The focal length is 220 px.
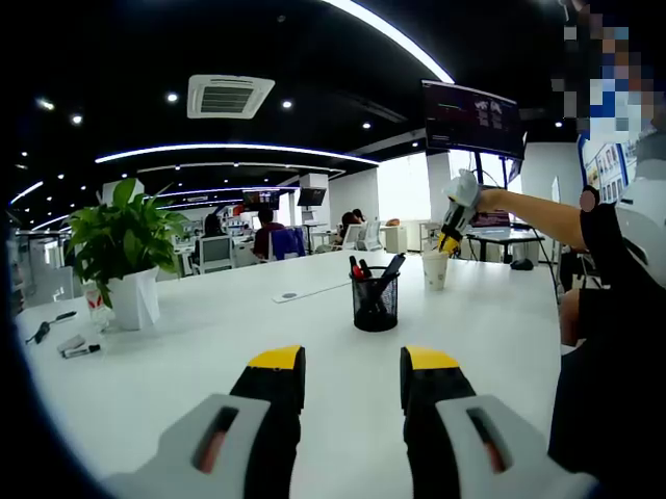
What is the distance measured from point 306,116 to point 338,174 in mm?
2621

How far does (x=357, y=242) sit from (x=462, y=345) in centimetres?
316.2

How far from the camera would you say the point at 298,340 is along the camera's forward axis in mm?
341

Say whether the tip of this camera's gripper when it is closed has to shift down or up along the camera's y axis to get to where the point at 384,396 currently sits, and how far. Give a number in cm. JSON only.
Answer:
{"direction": "down", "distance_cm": 11.1}

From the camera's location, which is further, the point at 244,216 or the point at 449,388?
the point at 244,216

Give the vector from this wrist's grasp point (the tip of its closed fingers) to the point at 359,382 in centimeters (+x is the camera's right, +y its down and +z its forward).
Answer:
(1.7, 10.7, 11.0)

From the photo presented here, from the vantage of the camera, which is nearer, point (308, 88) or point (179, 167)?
point (308, 88)

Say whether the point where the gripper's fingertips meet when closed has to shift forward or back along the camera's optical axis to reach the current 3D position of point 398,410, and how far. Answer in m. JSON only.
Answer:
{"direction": "forward", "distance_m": 0.057}

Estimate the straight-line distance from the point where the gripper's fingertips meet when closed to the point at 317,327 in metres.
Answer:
0.281

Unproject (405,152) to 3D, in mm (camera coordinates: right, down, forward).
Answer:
(1415, -2470, 4864)

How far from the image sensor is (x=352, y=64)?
190.7 centimetres

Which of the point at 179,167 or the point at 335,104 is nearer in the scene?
the point at 335,104

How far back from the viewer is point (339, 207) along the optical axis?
5913mm

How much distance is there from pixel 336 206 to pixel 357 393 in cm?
595.4

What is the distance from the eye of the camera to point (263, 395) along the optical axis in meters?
0.065

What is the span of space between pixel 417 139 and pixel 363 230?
8.534 ft

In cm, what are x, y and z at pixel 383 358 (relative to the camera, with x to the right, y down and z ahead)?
(5.0, 14.8, 28.1)

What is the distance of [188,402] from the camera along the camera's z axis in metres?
0.163

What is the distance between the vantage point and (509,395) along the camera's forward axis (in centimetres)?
15.5

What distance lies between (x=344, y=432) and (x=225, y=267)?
2.786m

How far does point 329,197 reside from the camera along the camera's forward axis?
5.905m

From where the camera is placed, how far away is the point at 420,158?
4.712 m

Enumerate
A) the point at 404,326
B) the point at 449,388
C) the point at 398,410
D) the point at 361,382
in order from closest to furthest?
the point at 449,388
the point at 398,410
the point at 361,382
the point at 404,326

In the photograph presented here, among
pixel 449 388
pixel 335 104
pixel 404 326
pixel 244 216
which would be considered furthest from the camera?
pixel 244 216

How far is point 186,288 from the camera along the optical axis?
0.636m

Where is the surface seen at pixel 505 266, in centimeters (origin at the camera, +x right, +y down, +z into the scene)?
(61.1, 5.4, 69.1)

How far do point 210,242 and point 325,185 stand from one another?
3957 millimetres
